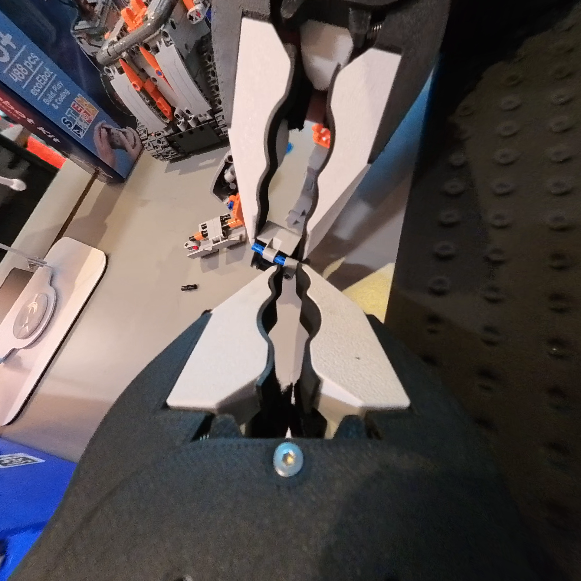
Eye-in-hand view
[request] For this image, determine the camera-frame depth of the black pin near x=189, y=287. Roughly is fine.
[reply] ~23 centimetres
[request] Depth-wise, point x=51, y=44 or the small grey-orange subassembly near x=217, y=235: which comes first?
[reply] The small grey-orange subassembly near x=217, y=235
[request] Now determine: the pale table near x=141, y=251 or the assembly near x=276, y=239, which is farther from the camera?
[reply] The pale table
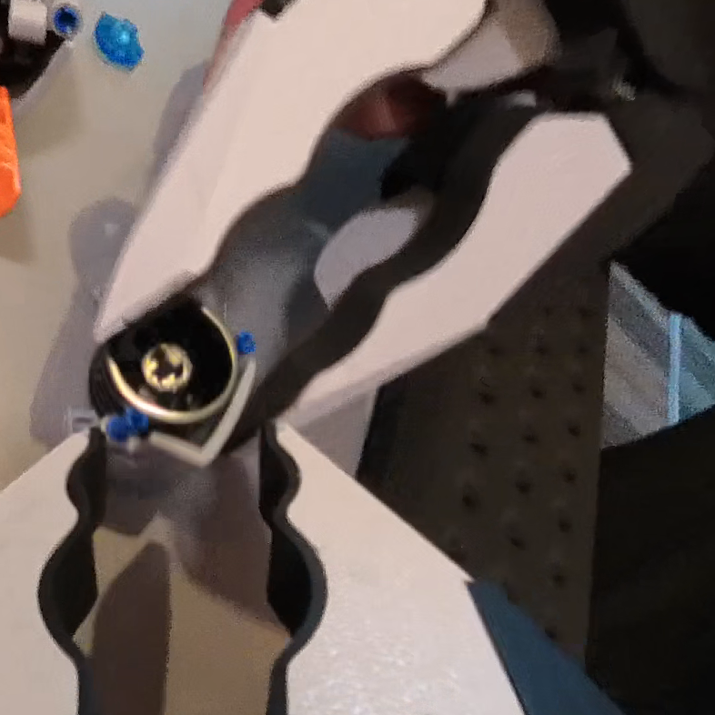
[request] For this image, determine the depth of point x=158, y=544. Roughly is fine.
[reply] ~17 centimetres
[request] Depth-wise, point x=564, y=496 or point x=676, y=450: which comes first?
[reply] Point x=564, y=496
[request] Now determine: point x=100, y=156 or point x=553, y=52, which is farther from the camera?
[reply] Point x=100, y=156
